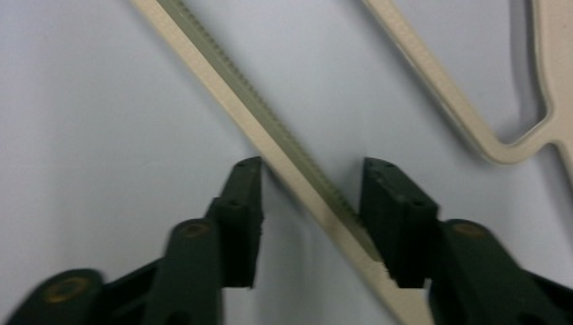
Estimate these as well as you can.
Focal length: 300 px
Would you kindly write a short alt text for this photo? A black robotic gripper is positioned around a slim beige plastic piece on a pale, smooth surface.
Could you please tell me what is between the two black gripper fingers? A long beige strip
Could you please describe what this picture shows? The picture shows two black gripper fingers on either side of a long beige strip with a darker greenish band along it, with part of another beige object at the upper right, all against a plain light grey surface.
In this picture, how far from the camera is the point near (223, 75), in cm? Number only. 10.0
